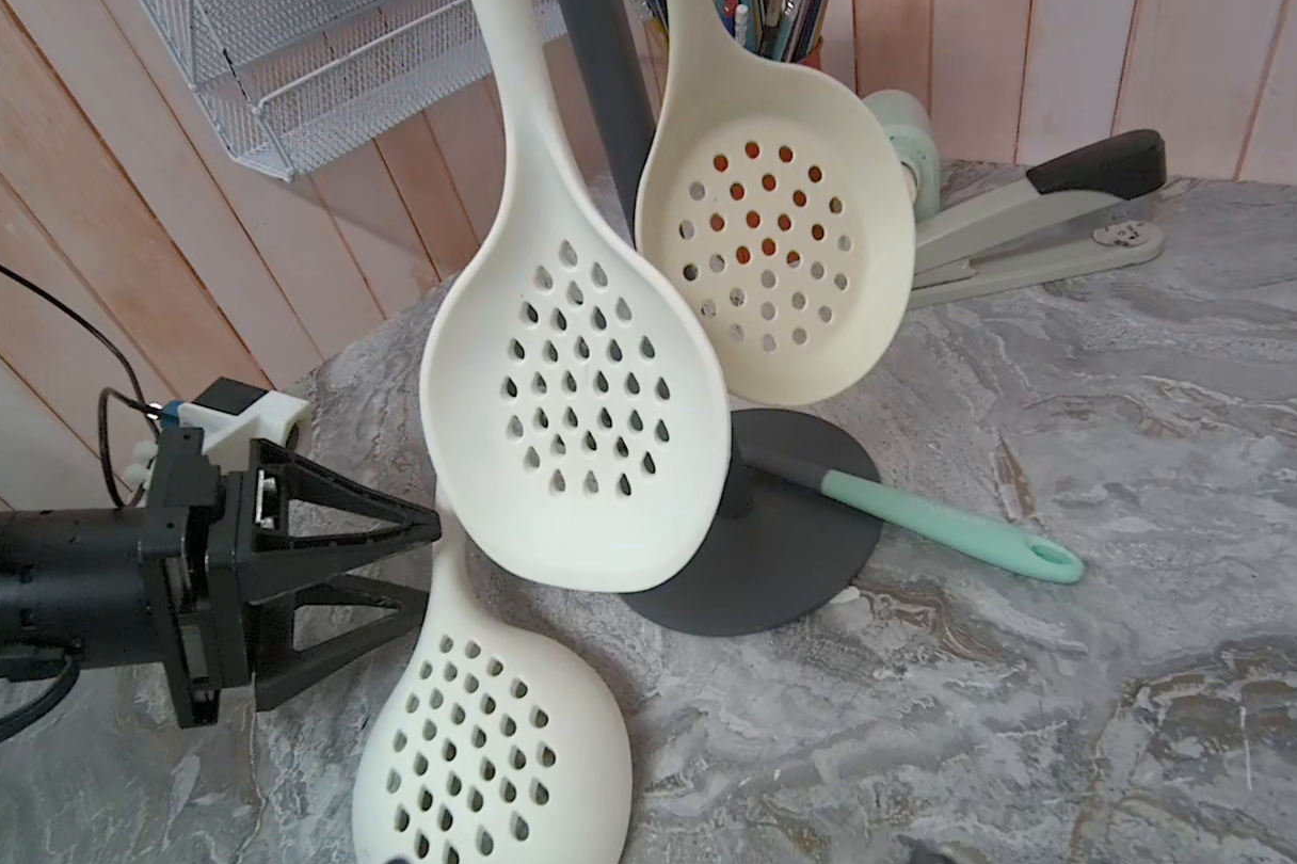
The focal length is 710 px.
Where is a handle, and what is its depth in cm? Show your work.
Pixel: (993, 541)
Edge pixels: (820, 484), (1083, 572)
Size in pixels = sqrt((1083 - 820)^2 + (572 - 484)^2) = 277 px
Physical size ≈ 11.1 cm
Depth = focal length * physical size / size in pixels = 710 * 11.1 / 277 = 28.5 cm
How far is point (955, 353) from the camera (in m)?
0.399
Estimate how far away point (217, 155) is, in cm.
57.3
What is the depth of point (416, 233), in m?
0.699
